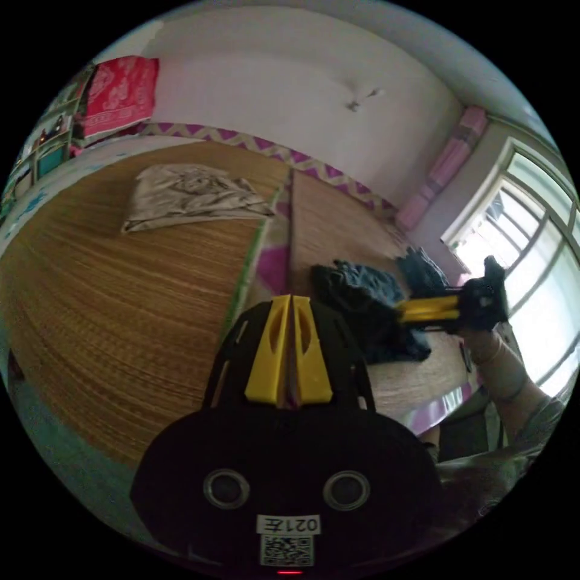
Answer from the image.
closer to camera (point (252, 241) vs point (180, 248)) ... point (180, 248)
d(point (419, 400), point (259, 150)) (cm) ... 219.9
viewer distance to point (426, 215) (cm) ... 144.1
point (272, 263) camera depth (cm) ... 42.1
point (241, 206) z distance from camera (cm) ... 45.7
